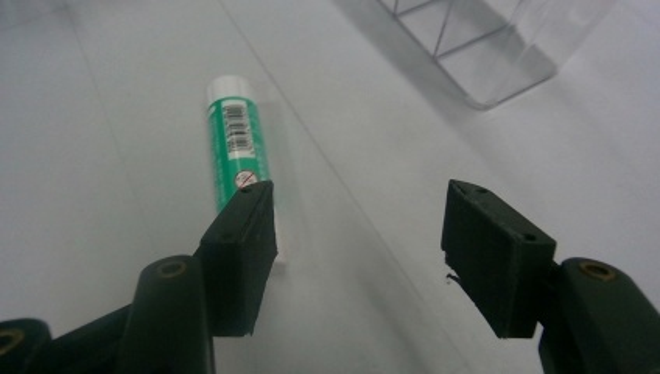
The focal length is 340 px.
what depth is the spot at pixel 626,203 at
That's 0.156 m.

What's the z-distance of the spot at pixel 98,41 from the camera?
Its depth is about 0.213 m.

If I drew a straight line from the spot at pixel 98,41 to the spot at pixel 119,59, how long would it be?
About 0.024 m, straight-line.

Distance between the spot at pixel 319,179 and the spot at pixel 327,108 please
My estimate is 0.043 m.

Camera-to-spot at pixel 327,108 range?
0.185 m from the camera.

